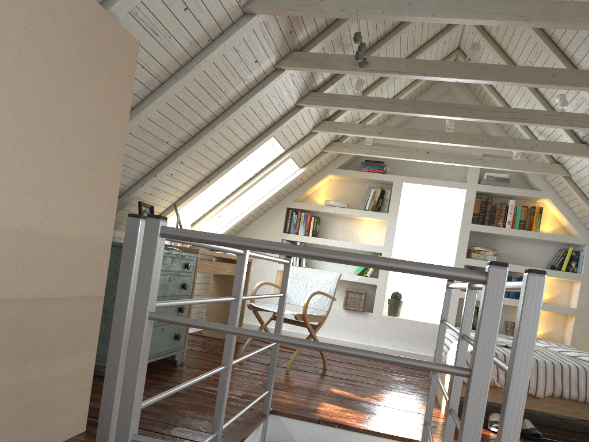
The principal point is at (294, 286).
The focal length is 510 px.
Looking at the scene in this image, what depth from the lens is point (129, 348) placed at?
1.00 meters

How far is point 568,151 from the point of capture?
3.64 metres

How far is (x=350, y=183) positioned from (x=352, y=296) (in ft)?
3.93

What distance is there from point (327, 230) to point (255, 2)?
3211 millimetres

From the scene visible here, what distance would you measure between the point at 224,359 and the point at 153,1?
1375 mm

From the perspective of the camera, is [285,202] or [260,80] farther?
[285,202]

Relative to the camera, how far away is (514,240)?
4.97 meters

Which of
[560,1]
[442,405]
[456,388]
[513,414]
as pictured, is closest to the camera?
[513,414]

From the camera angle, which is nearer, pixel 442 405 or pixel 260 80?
pixel 260 80

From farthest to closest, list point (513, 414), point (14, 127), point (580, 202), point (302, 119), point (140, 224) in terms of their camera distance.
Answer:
point (580, 202) → point (302, 119) → point (14, 127) → point (140, 224) → point (513, 414)

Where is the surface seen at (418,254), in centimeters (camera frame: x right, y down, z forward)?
(130, -34, 531)

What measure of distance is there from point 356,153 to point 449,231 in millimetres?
1356

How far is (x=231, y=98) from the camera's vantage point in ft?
9.41

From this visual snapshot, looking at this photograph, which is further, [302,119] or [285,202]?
[285,202]

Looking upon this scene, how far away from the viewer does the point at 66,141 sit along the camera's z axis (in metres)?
1.64

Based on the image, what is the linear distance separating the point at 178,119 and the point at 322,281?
1.92 meters

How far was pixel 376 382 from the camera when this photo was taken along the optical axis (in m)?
3.89

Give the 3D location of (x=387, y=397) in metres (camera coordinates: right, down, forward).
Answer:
(0.63, 0.75, 3.44)

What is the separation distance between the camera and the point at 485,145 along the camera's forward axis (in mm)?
3751

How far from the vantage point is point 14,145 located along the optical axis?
1437mm

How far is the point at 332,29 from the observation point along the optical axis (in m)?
2.82

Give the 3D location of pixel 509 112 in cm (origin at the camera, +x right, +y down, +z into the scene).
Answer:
(134, -109, 316)

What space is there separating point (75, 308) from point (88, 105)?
71 cm
